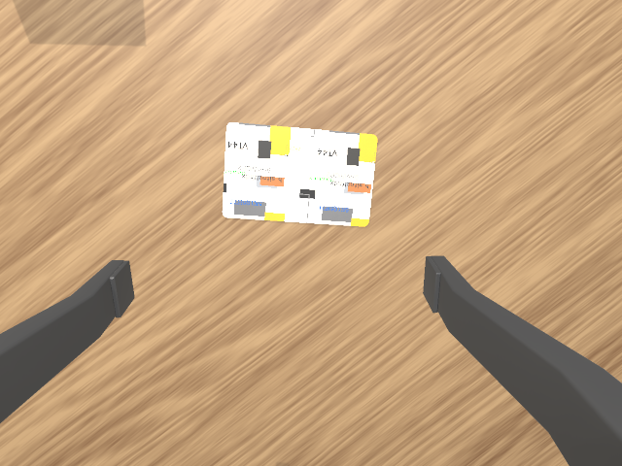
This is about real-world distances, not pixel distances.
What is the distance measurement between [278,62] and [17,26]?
136 mm

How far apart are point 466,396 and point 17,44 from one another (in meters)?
0.333

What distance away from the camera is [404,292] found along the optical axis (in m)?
0.295

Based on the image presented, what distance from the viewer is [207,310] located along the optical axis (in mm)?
286

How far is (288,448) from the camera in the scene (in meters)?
0.308

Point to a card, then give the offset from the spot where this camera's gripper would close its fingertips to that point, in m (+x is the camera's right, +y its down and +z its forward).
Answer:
(298, 175), offset (0.004, -0.049, 0.107)

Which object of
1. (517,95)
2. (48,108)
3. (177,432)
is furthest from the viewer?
(177,432)

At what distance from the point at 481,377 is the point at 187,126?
0.240 m

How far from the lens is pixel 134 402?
0.293 m

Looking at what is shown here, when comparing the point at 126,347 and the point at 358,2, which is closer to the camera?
the point at 358,2

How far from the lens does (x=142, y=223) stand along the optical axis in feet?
0.896

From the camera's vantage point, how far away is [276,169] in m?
0.273

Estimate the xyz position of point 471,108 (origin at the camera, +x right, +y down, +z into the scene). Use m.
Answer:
(0.093, -0.072, 0.278)

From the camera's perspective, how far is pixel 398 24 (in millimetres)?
266

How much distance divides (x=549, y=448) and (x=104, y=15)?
0.383 meters

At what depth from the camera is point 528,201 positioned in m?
0.292

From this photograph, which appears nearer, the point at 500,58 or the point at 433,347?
the point at 500,58

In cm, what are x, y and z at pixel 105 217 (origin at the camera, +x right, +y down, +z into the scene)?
(-11.6, -0.9, 27.1)
